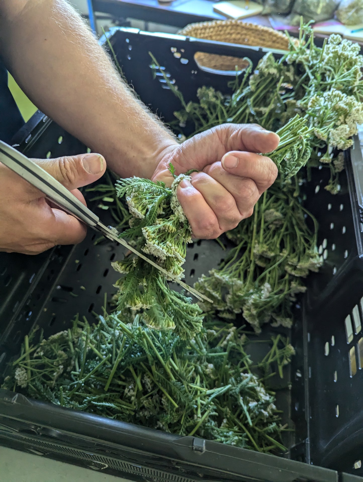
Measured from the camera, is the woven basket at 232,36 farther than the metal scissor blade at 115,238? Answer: yes
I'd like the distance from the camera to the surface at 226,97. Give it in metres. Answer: 0.658
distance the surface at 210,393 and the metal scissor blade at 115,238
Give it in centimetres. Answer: 20.9
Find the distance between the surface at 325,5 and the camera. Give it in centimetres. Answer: 102.3
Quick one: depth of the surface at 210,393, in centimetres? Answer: 45.5
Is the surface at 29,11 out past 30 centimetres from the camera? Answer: yes
